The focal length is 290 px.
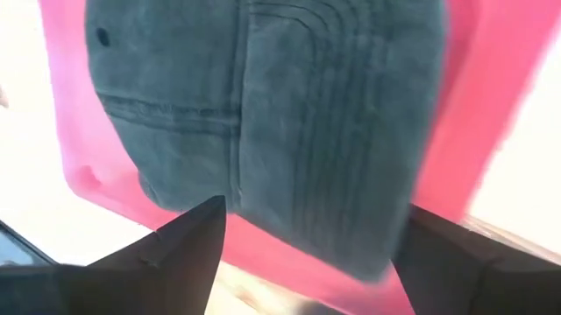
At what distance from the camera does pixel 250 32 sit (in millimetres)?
105

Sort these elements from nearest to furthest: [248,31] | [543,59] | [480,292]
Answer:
[480,292] → [248,31] → [543,59]

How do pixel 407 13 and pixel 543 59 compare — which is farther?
pixel 543 59

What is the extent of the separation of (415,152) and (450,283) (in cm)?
4.0

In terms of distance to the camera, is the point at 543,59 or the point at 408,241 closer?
the point at 408,241

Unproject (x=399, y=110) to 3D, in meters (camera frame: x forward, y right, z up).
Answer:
(0.091, 0.039, 0.016)

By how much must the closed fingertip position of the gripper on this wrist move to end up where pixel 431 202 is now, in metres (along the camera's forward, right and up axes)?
(0.073, 0.089, -0.009)

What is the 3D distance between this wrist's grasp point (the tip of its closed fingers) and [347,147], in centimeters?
2.8

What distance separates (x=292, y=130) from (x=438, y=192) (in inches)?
4.90

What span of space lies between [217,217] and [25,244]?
479 millimetres

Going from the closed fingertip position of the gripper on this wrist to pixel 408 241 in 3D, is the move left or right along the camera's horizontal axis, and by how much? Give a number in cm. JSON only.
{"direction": "right", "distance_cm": 3.0}

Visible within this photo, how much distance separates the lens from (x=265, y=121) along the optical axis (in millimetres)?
111

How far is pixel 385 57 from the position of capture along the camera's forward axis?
0.294 ft

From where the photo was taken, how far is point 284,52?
0.102 m

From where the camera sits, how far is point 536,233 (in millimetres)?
170

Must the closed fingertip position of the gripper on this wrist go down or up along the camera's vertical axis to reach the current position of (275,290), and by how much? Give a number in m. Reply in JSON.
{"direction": "down", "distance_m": 0.101}

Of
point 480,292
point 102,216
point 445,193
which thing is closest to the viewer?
point 480,292

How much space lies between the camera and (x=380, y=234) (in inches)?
4.02

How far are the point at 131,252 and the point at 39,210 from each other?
1.360 feet

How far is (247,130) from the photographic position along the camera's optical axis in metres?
0.116

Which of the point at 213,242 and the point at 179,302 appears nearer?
the point at 179,302

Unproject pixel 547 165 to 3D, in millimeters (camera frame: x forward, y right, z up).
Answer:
(158, 152, -3)

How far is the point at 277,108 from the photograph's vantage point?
0.353 feet

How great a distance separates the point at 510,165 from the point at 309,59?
0.147m

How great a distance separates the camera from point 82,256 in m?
0.363

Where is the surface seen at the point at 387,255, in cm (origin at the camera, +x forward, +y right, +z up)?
(10.2, 4.0, -3.5)

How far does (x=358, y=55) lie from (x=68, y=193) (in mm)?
371
